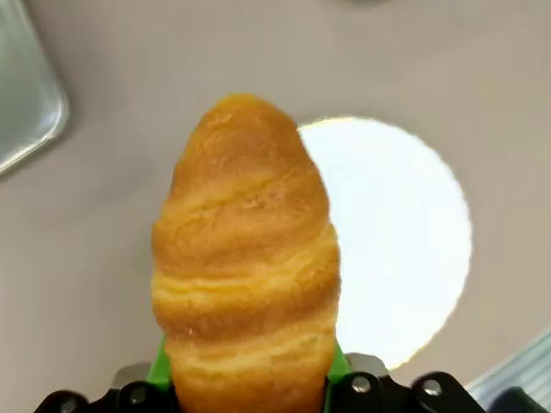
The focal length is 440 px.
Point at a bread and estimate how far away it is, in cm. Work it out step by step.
Position in the image: (246, 276)
Endpoints: (151, 288), (337, 293)
Span in the image = √((337 − 151)² + (293 − 288)²) = 186 px
Physical span ≈ 4.8 cm
Depth = focal length × physical span / span in the image = 440 × 4.8 / 186 = 11.4 cm
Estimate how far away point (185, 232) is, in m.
0.107
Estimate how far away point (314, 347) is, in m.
0.107
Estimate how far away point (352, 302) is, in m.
0.366
